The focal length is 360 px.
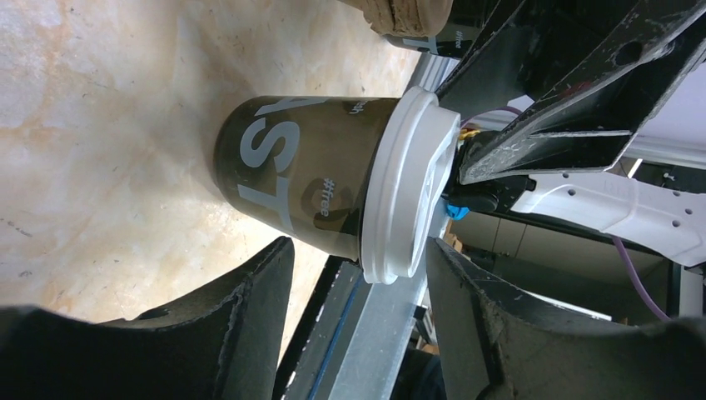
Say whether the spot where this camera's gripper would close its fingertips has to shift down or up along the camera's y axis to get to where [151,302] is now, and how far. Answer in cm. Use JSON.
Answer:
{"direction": "down", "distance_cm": 2.9}

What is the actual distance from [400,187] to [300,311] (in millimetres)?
225

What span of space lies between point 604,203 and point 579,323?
0.379 metres

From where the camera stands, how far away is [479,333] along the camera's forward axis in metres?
0.081

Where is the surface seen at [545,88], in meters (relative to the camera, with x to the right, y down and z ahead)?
(0.107, -0.064, 0.205)

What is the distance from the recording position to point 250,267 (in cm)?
10.8

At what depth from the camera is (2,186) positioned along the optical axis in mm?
110

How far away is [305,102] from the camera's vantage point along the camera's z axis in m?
0.165

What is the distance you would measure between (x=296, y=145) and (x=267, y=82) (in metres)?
0.079

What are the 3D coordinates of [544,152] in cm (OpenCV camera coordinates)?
(9.3, -2.4, 17.9)

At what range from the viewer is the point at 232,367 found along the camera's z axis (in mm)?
76

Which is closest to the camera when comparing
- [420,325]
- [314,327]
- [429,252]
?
[429,252]

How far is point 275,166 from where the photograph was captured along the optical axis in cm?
15.4

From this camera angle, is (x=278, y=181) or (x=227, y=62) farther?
(x=227, y=62)

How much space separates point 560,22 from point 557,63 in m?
0.021

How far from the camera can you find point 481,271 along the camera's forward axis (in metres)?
0.105

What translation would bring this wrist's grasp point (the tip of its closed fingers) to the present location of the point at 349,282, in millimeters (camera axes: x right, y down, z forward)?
(-11, 73, 258)

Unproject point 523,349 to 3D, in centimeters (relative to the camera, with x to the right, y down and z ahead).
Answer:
(2.8, 2.5, 6.0)

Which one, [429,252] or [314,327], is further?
[314,327]

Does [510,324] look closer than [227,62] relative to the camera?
Yes

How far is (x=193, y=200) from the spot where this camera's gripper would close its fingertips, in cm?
9.0

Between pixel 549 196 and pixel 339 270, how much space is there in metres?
0.236

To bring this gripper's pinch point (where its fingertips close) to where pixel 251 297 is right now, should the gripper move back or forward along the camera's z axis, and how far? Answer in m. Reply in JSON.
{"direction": "back", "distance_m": 0.060}

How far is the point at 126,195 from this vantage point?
0.482 ft

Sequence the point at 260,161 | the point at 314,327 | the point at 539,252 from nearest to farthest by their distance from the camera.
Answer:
the point at 260,161
the point at 314,327
the point at 539,252

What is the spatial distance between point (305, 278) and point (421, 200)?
0.203m

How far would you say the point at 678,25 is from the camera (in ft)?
0.412
